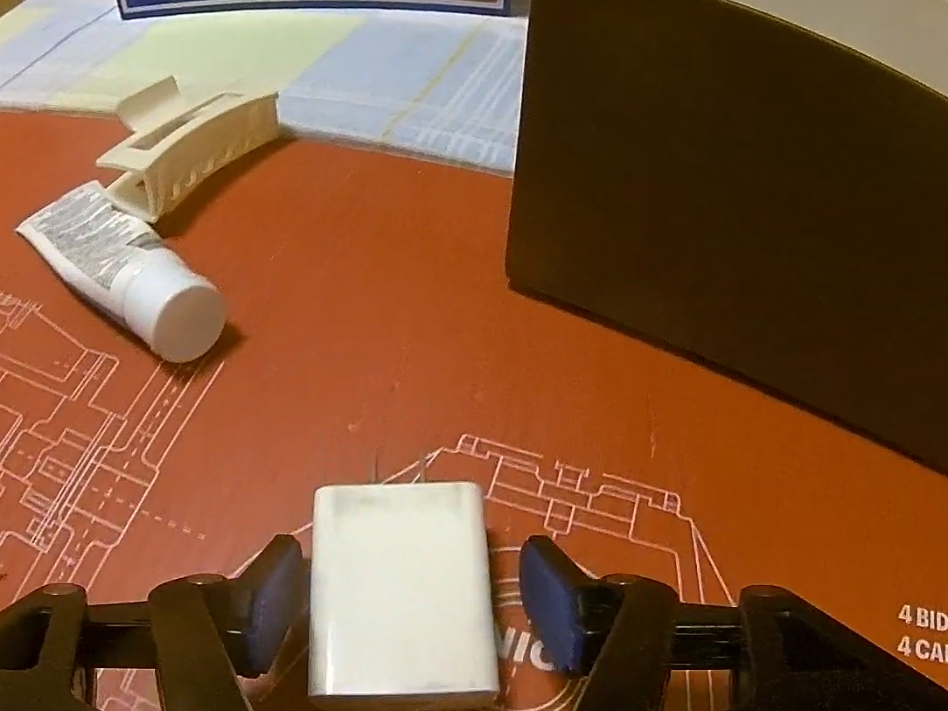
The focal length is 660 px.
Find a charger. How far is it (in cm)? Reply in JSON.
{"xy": [400, 608], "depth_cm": 12.4}
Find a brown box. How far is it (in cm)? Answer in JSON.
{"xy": [807, 245], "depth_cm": 15.1}
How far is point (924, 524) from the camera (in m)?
0.17
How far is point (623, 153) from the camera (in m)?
0.16
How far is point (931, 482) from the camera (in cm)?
17.6
